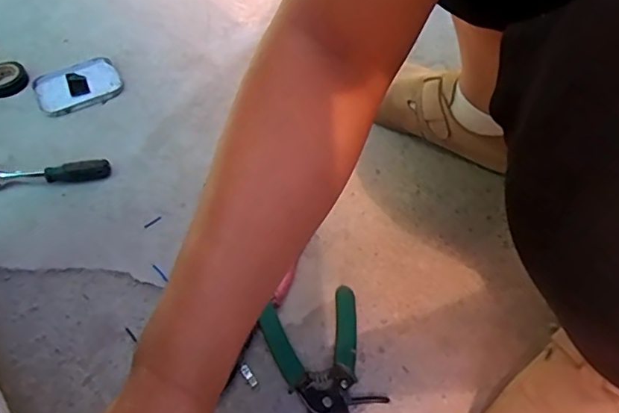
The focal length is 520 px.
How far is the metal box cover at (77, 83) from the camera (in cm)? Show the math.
Opposite edges: (36, 100), (119, 73)
True span ≈ 11.6 cm
Span in the image = √((119 - 36)² + (100 - 73)²) = 87 px
Depth = focal length × true span / span in the image = 520 × 11.6 / 87 = 69.3 cm
